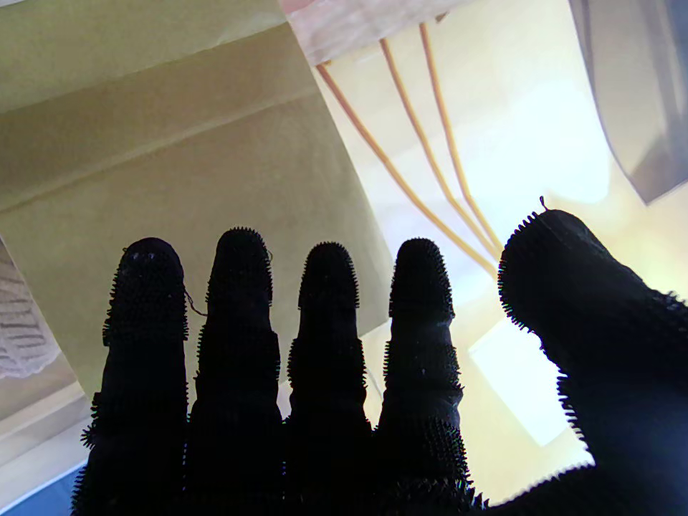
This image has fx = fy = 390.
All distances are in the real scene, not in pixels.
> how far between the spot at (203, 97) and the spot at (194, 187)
Roughly 59 millimeters
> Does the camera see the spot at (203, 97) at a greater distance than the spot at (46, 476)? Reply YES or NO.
NO
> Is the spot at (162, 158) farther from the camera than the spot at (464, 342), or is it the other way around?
The spot at (464, 342)
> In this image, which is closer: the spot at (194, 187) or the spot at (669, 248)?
The spot at (194, 187)
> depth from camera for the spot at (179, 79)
Roughly 239 millimeters
